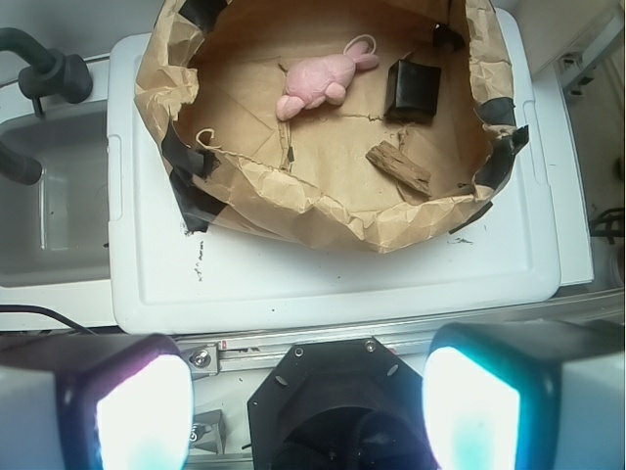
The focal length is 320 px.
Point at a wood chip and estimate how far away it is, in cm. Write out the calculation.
Location: (400, 166)
Endpoints: (372, 147), (429, 190)
Size in the image = √((429 - 372)² + (190 - 147)²) = 71 px
Actual size ≈ 6.4 cm
Distance = focal length × actual size / size in the image = 320 × 6.4 / 71 = 28.8 cm
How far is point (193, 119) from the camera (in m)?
0.312
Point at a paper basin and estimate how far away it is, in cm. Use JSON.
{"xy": [323, 210], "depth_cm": 18.8}
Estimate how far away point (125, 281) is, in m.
0.299
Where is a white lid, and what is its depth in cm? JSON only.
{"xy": [323, 275], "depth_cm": 29.7}
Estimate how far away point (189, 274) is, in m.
0.300
